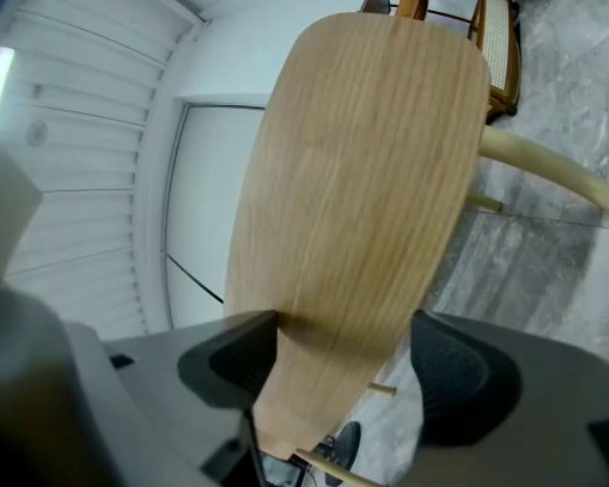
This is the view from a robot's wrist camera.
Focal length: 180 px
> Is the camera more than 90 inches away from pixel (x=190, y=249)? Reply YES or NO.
NO
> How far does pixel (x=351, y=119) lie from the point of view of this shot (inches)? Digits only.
2.5
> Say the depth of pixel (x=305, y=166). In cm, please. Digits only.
7.7
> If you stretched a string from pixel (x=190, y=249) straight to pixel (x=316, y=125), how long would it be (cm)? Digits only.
218.6
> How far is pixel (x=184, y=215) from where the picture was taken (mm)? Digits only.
1822
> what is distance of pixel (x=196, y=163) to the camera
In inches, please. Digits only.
63.5
